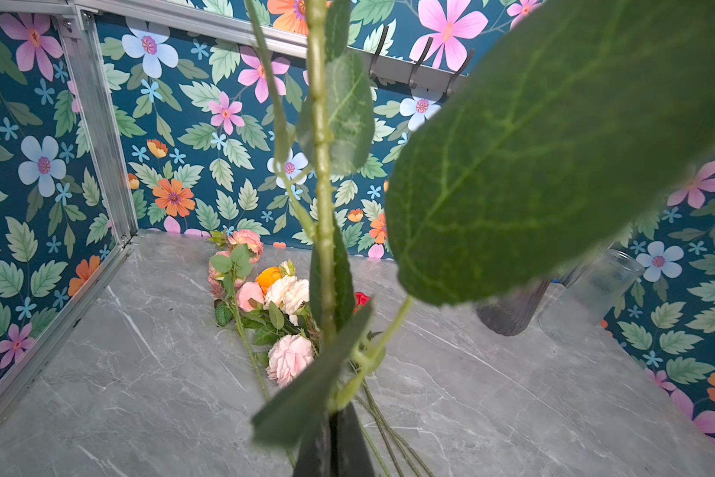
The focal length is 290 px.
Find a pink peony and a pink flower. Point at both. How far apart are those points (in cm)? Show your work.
Pink peony: at (290, 354), depth ≈ 42.3 cm
Pink flower: at (449, 27), depth ≈ 51.1 cm
Offset across the image ≈ 57.6 cm
Depth offset = 51.1 - 42.3 = 8.8 cm
Distance = √(offset across the image² + depth offset²) = √(57.6² + 8.8²) = 58.3 cm
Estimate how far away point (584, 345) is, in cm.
65.5
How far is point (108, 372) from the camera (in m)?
0.411
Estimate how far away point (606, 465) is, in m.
0.452
